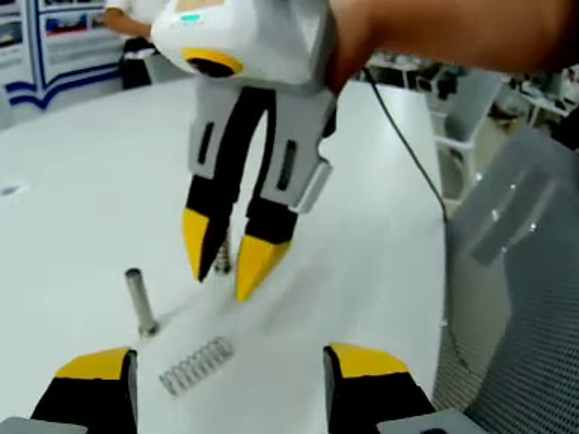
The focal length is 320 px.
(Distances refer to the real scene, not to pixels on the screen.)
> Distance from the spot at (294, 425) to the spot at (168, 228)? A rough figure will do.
about 24 cm
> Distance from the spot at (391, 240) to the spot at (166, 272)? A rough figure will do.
about 24 cm
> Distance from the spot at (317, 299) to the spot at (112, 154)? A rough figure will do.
about 46 cm
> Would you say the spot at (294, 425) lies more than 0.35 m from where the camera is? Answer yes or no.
no
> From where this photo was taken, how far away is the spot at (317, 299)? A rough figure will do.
about 26 cm
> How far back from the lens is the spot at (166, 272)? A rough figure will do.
about 27 cm
